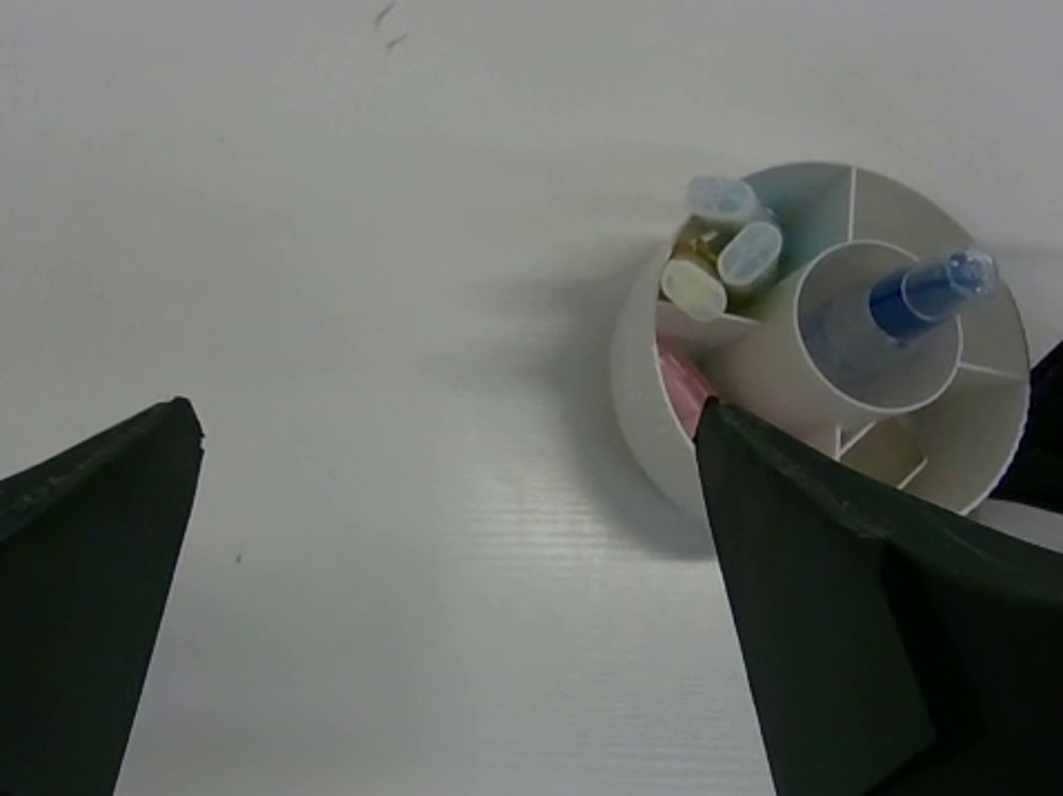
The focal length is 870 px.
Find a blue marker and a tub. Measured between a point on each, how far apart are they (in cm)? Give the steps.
Blue marker: pixel (928, 294), depth ~ 28.5 cm
Tub: pixel (646, 392), depth ~ 33.9 cm
Gap in the image plane ~ 9.1 cm
Depth gap = 33.9 - 28.5 = 5.4 cm
Distance = sqrt(gap in the image plane**2 + depth gap**2) = sqrt(9.1**2 + 5.4**2) = 10.6 cm
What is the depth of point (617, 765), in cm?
36.2
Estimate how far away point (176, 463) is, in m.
0.139
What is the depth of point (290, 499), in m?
0.379
